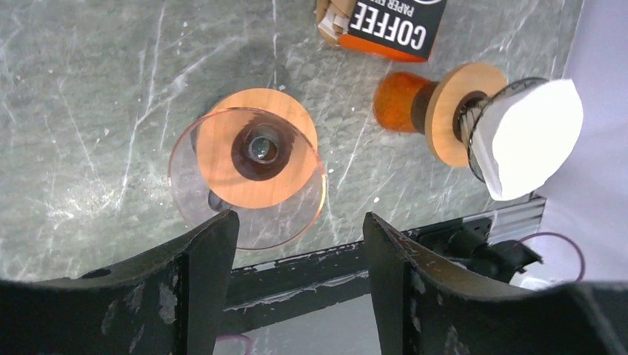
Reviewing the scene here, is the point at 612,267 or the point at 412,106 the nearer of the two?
the point at 412,106

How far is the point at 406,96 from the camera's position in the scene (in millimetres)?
418

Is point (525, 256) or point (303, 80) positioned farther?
point (525, 256)

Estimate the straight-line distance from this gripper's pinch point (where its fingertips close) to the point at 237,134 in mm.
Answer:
171

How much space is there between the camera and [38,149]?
12.83 inches

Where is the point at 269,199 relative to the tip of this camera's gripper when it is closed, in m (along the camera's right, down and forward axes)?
(-0.039, 0.003, 0.182)

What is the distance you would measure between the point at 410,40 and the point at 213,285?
1.286ft

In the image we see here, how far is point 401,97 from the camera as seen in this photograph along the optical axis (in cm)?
42.6

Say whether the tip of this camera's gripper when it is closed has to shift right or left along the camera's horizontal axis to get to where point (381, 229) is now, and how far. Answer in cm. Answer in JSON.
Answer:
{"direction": "right", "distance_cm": 3.1}

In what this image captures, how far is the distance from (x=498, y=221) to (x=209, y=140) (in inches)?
25.99

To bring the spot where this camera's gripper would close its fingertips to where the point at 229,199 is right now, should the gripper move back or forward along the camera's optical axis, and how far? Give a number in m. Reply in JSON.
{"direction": "forward", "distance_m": 0.164}

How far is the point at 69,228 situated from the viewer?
14.21 inches

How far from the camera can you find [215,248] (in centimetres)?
11.5

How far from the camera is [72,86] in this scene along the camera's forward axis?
1.051 ft

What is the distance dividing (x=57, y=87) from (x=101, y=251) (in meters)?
0.192

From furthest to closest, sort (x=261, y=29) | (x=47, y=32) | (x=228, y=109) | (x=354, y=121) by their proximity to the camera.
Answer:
1. (x=354, y=121)
2. (x=261, y=29)
3. (x=47, y=32)
4. (x=228, y=109)

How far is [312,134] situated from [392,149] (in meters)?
0.225

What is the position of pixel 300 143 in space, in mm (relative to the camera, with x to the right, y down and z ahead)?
(-13, -37, 324)

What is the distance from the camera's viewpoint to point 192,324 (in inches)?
3.70

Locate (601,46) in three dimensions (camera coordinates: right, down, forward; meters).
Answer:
(0.561, -0.259, 0.616)

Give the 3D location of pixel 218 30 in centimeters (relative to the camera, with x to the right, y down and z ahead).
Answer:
(-10.6, -16.8, 35.8)

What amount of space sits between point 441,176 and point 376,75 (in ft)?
0.774

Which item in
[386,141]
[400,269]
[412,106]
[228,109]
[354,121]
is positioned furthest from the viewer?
[386,141]

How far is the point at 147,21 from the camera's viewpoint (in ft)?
1.076

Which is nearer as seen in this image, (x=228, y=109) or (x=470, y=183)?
(x=228, y=109)

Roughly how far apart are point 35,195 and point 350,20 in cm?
39.4

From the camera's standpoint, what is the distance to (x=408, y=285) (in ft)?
0.265
